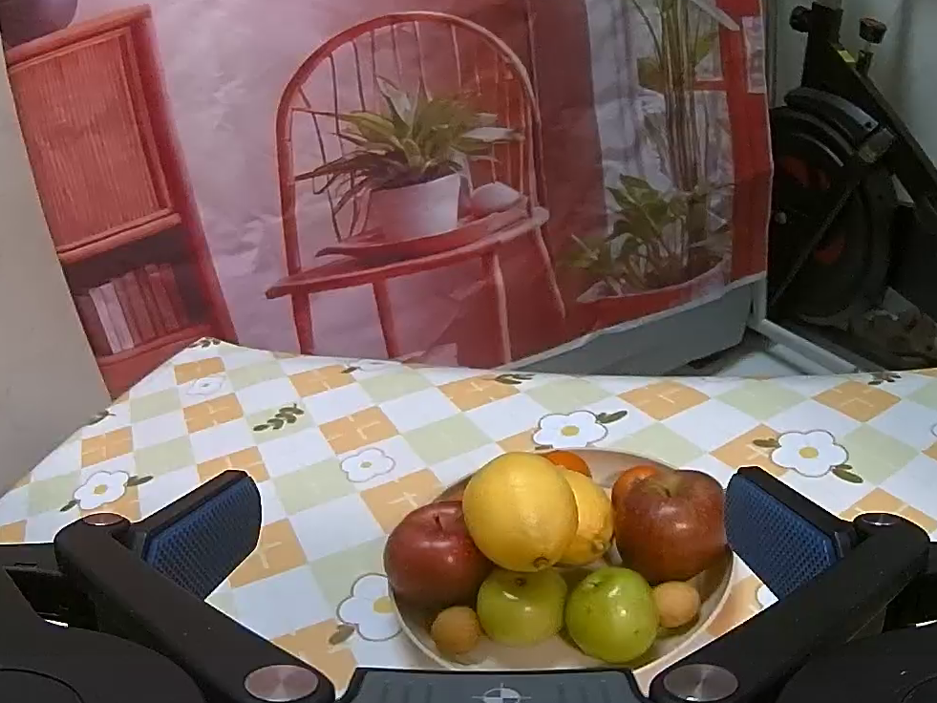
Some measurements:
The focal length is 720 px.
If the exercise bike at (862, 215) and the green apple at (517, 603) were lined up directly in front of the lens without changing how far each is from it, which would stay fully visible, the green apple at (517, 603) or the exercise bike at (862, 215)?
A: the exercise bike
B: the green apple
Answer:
B
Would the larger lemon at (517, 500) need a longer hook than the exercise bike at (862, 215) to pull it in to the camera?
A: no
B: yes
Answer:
A
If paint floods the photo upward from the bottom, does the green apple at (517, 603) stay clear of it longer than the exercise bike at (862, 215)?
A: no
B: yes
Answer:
A
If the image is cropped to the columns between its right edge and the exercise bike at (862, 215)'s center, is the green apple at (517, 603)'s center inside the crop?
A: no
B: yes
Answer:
A
